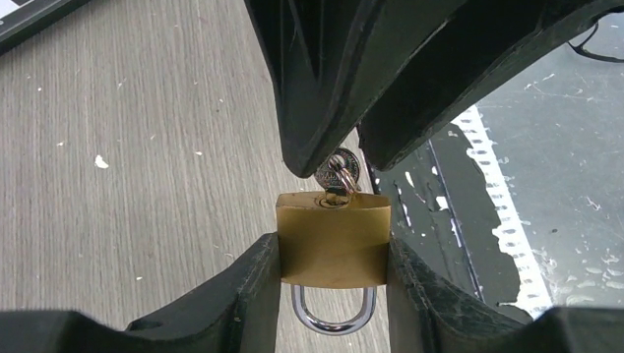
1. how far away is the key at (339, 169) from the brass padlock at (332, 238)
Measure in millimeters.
It comes to 23 mm.
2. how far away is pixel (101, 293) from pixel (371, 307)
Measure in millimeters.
It comes to 175 mm.
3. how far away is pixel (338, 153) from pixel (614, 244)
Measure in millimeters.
It comes to 366 mm.
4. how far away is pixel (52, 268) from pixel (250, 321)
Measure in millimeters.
It comes to 218 mm.
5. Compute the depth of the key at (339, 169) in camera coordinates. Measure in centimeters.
14.0 cm.
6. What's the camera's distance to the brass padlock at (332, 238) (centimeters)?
13.4 cm, roughly.
